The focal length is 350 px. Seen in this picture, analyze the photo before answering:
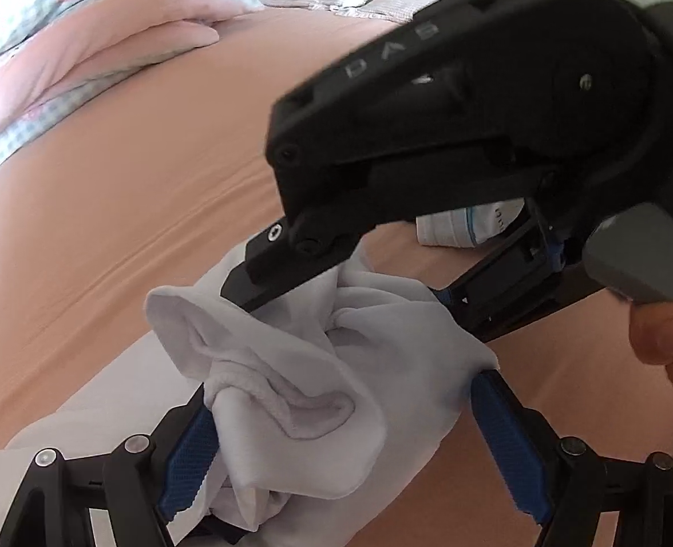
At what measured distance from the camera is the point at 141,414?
16.5 cm

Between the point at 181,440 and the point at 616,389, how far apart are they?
8.33 inches

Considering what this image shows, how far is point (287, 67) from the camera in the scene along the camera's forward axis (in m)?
0.40

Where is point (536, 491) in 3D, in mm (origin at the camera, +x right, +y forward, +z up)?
(49, 64, -54)

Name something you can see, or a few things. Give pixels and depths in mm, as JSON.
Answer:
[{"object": "white garment", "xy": [300, 376], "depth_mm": 107}, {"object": "pink bed sheet", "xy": [101, 240], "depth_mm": 264}]

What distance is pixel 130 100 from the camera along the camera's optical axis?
0.44 m

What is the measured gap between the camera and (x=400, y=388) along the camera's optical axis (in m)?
0.12

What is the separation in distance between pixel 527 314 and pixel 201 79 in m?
0.51

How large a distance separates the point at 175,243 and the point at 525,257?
0.23m

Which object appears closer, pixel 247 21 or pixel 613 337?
pixel 613 337

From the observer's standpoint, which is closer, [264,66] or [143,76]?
[264,66]

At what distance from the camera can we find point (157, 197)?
0.28 m

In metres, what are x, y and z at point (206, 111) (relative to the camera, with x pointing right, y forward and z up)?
(-0.154, 0.361, 0.188)

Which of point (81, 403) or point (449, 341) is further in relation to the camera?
point (81, 403)

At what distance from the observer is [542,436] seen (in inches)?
3.08

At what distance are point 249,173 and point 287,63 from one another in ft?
0.78

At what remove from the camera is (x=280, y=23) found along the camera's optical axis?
0.55 metres

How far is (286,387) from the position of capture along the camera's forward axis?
0.11 meters
